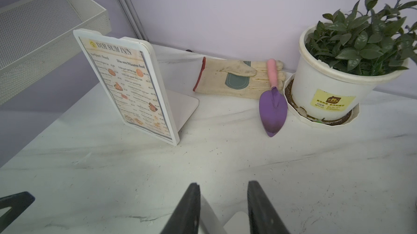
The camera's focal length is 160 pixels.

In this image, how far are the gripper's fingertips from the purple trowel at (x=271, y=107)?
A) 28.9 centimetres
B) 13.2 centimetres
A) 28.9 centimetres
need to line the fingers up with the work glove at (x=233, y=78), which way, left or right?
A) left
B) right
B) right
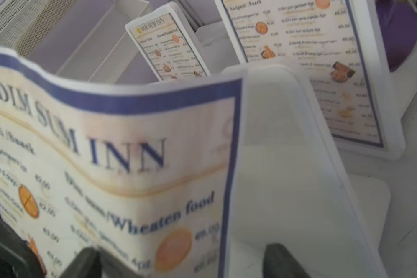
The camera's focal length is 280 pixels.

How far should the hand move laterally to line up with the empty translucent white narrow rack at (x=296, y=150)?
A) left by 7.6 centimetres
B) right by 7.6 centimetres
B) right by 7.6 centimetres
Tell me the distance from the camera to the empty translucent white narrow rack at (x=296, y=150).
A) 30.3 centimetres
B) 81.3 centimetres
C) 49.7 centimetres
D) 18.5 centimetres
D) 18.5 centimetres
